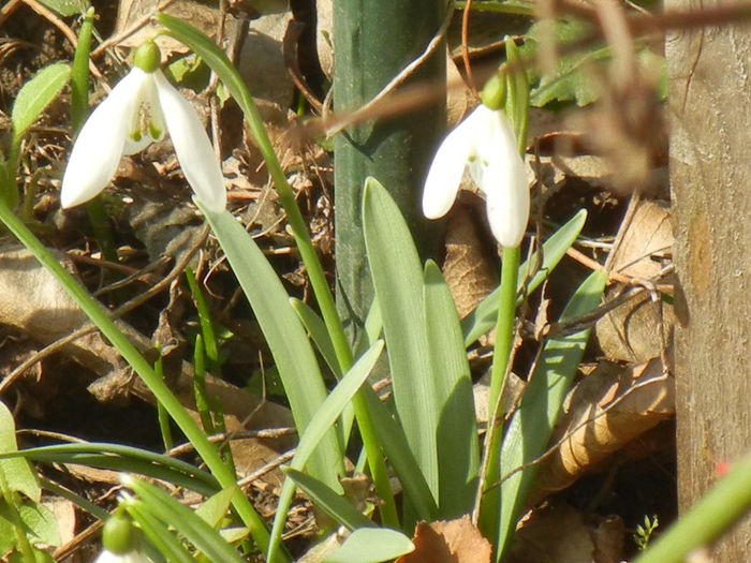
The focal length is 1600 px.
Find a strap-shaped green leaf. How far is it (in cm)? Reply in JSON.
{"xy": [403, 322], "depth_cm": 40.5}
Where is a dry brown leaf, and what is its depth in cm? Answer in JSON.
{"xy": [638, 312], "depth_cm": 47.1}
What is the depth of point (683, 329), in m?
0.389
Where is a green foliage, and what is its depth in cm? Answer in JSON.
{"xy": [280, 337], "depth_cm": 40.0}
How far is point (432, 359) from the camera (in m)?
0.404
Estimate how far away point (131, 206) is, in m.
0.537
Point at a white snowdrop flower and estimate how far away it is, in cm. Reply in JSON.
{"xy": [137, 130], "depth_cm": 36.4}
